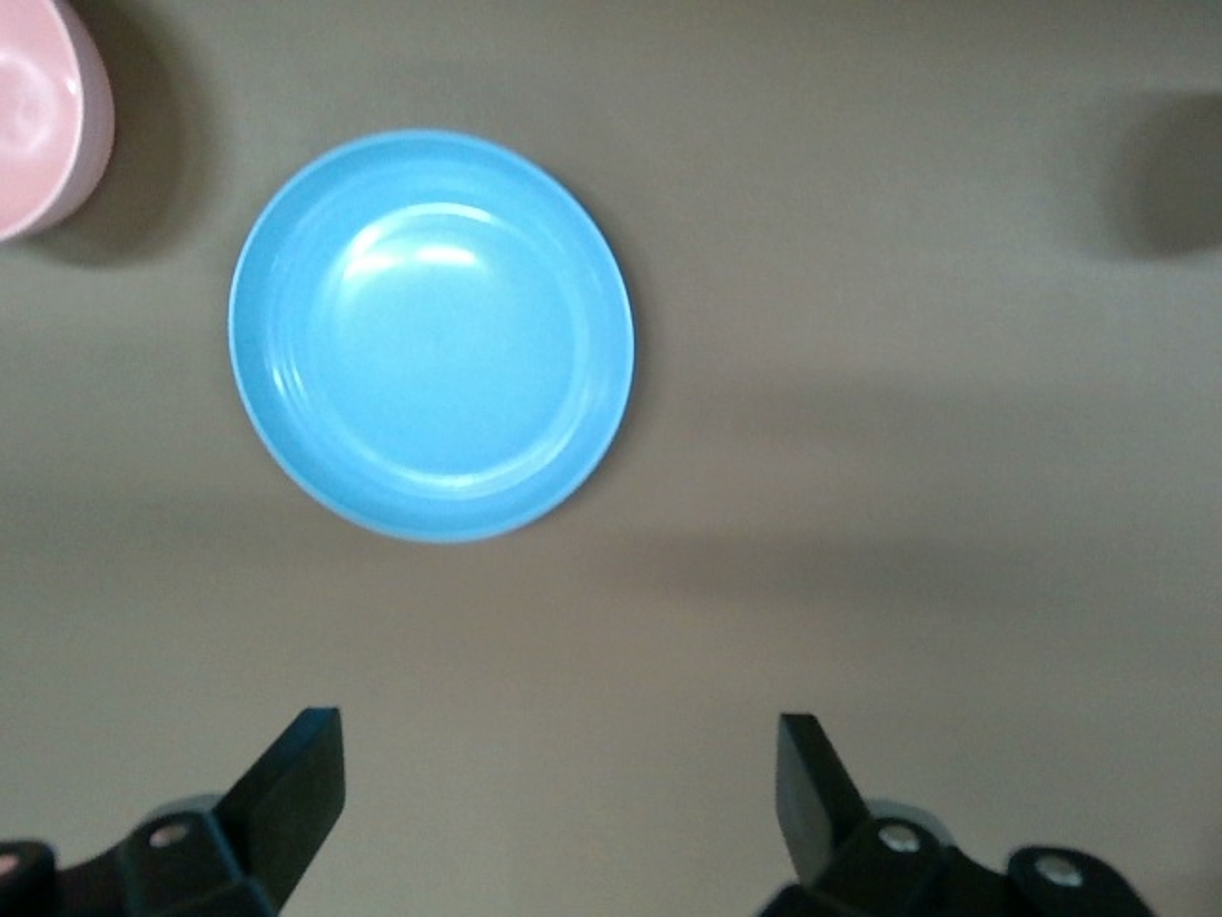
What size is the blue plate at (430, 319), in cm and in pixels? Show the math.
Physical size ≈ 20.2 cm
Edge pixels: (431, 132), (431, 539)
Size in pixels = 539 − 132 = 407 px
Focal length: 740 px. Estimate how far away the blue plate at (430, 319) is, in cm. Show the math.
Distance from the camera = focal length × physical size ÷ size in pixels = 740 × 20.2 ÷ 407 = 36.7 cm
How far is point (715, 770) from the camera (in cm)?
44.7
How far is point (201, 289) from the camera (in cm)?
38.0
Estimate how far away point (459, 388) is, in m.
0.386
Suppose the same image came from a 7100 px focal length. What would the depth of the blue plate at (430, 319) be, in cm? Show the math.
Distance from the camera = focal length × physical size ÷ size in pixels = 7100 × 20.2 ÷ 407 = 352.4 cm
